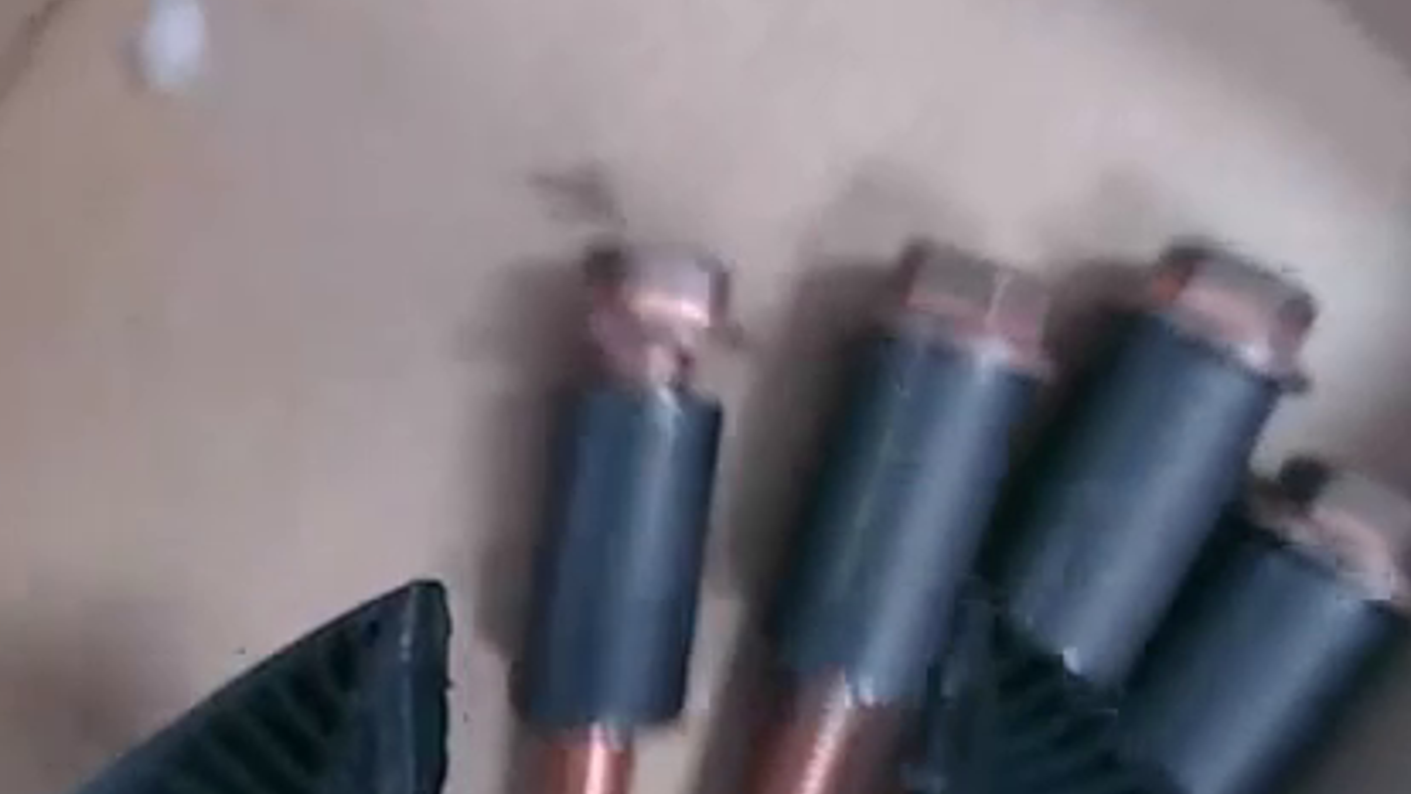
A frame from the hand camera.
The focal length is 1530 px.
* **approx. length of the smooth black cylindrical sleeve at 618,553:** 3.6 cm
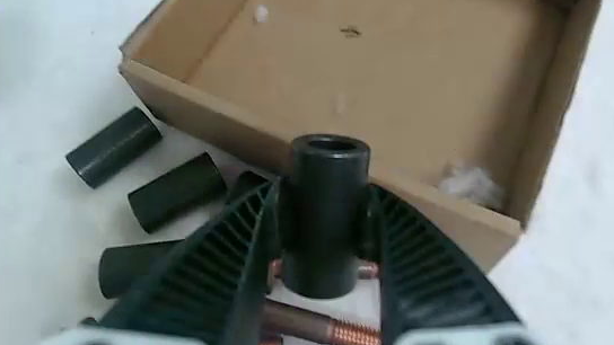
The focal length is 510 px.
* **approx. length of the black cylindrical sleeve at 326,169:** 4.2 cm
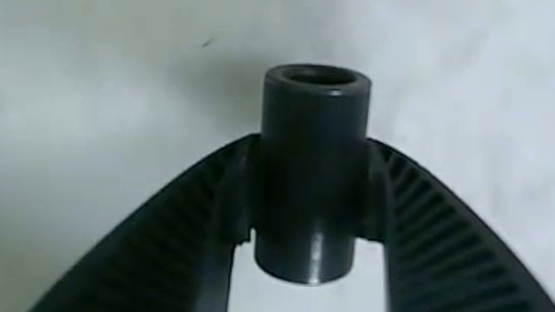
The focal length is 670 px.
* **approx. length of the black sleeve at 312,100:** 4.0 cm
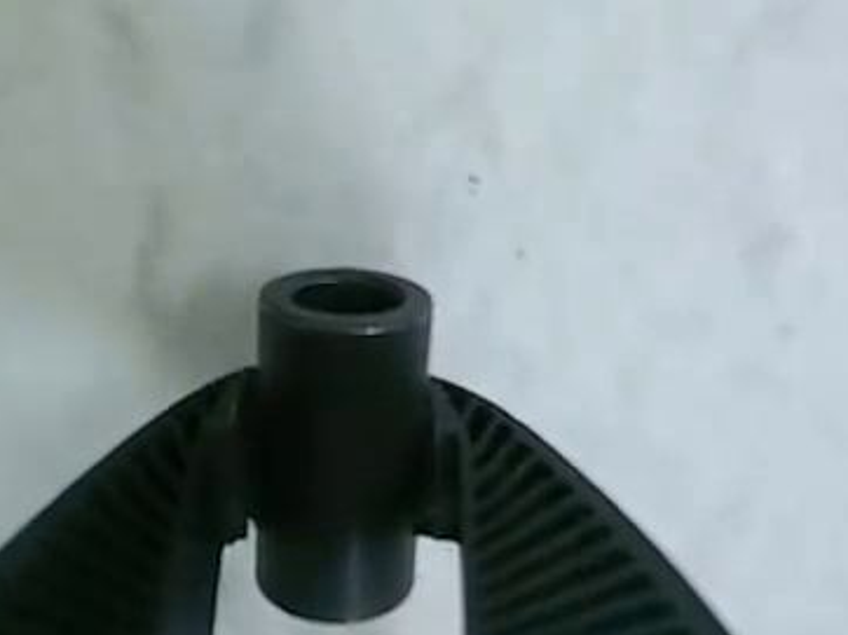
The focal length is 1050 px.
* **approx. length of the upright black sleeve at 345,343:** 4.1 cm
